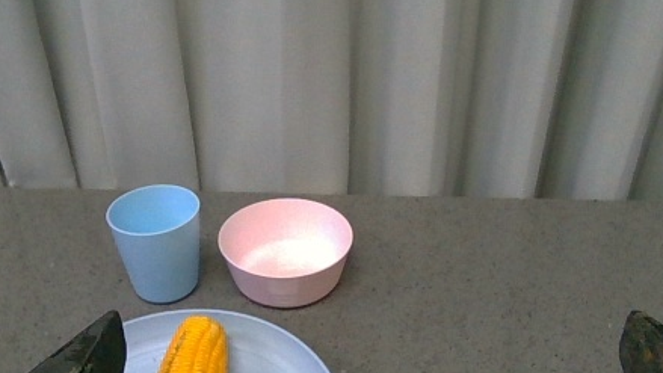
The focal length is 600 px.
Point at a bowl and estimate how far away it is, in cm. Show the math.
Location: (286, 245)
Opposite edges: (222, 252), (348, 252)
Span in pixels = 348 - 222 = 126 px
Physical span ≈ 11.3 cm
Depth = focal length × physical span / span in pixels = 600 × 11.3 / 126 = 53.8 cm
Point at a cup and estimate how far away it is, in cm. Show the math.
Location: (171, 274)
Opposite edges: (152, 186), (152, 302)
Span in pixels = 302 - 186 = 116 px
Physical span ≈ 10.2 cm
Depth = focal length × physical span / span in pixels = 600 × 10.2 / 116 = 52.8 cm
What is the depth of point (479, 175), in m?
0.701
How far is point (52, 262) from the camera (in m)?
0.580
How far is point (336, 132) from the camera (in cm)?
66.0
